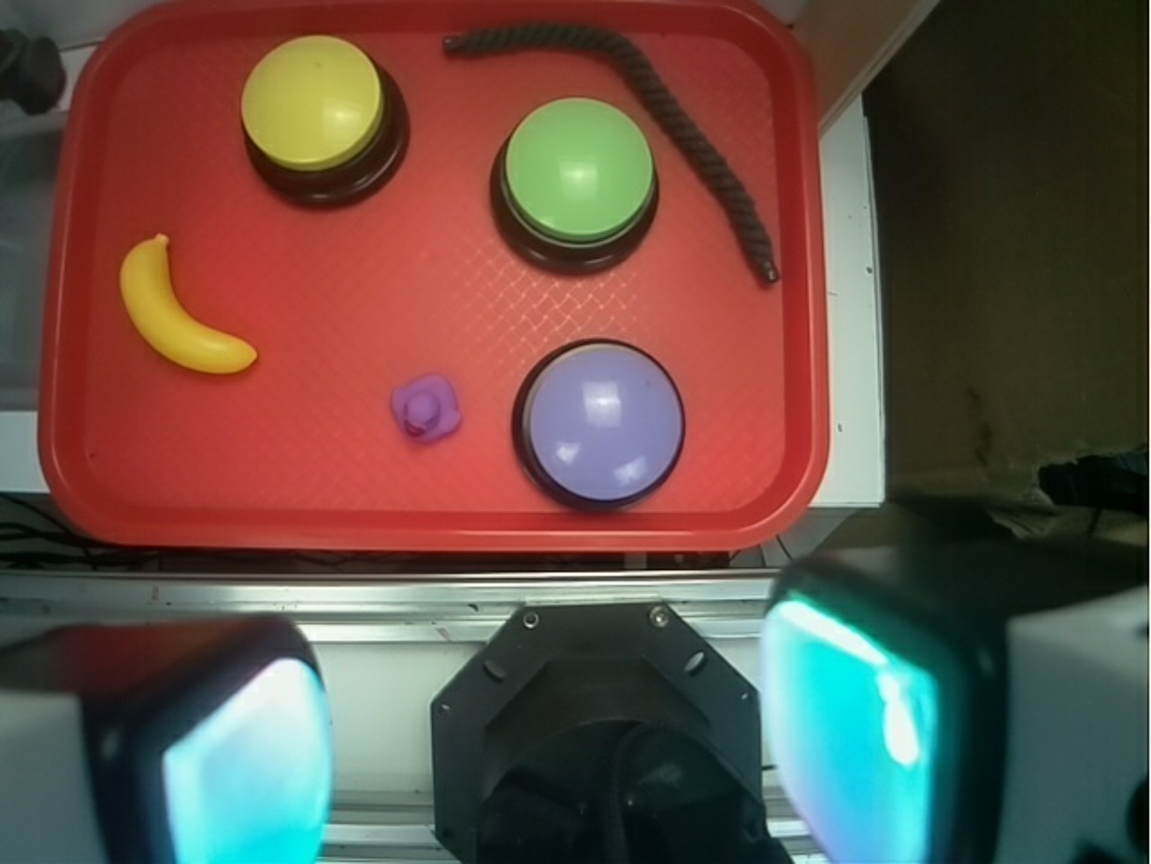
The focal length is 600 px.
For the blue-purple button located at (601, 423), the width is 3.0 in.
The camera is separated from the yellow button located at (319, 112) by 11.0 in.
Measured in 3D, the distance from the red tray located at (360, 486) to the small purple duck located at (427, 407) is 2.1 in.
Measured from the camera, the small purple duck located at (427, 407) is 11.4 in away.
